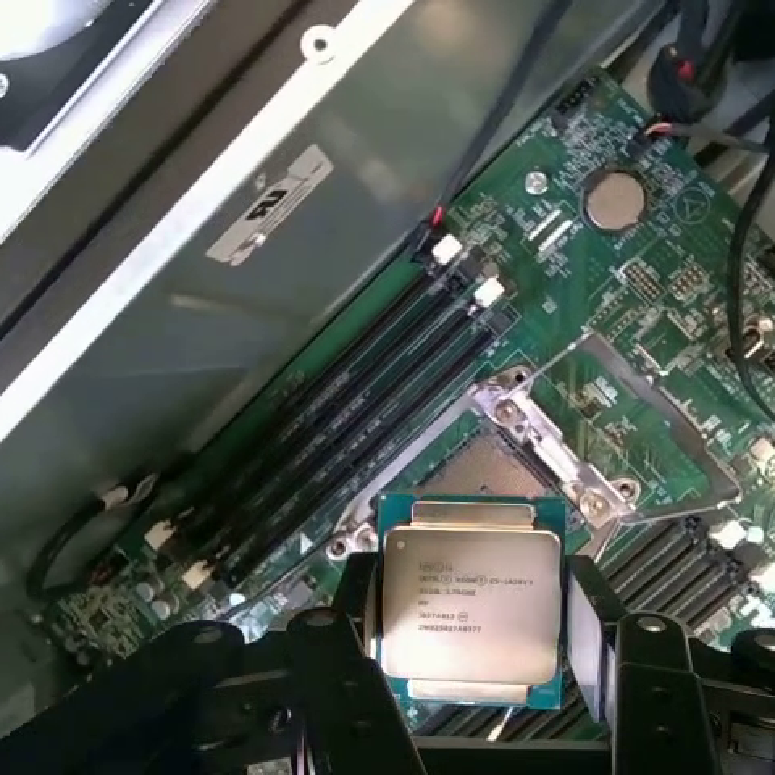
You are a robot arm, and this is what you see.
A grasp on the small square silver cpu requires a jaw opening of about 1.5 in.
